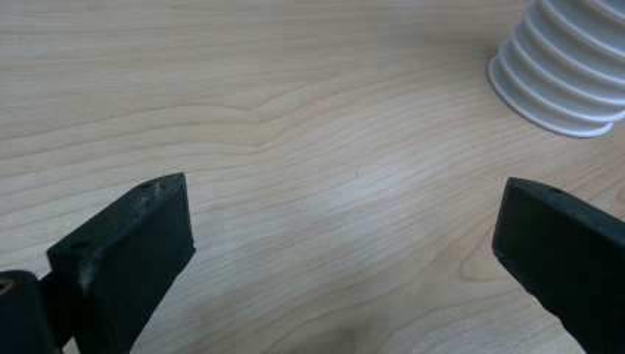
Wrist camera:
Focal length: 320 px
Question: What's the additional depth of the spot at pixel (426,233) compared with the spot at pixel (563,201), in cm?
Answer: The spot at pixel (426,233) sits 6.9 centimeters further back.

Question: How far into the scene is the spot at pixel (285,30), counting from the camera, in cm?
Answer: The depth is 22.2 centimeters.

Question: The spot at pixel (429,329) nearer to the lens than the spot at pixel (407,117)?
Answer: yes

Question: Find the depth of the spot at pixel (538,309). In cm, please.
Answer: Roughly 13.0 centimeters.

Question: how far away is the spot at pixel (0,207) from the camera in this shot
In cm, please.
Answer: That's 12.1 centimeters.

